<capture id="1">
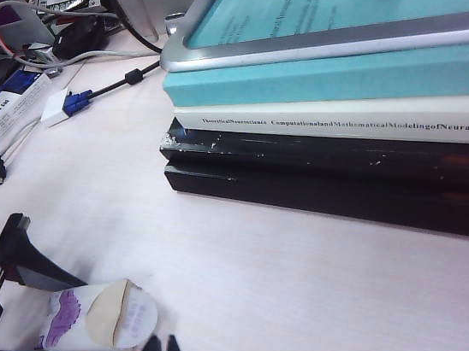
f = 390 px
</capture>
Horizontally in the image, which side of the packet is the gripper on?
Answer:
right
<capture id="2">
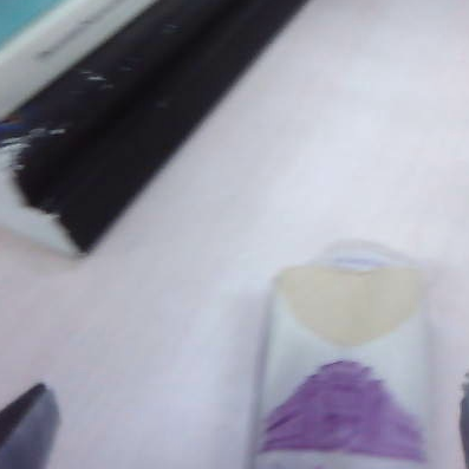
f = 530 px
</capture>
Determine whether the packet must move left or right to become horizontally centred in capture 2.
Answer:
left
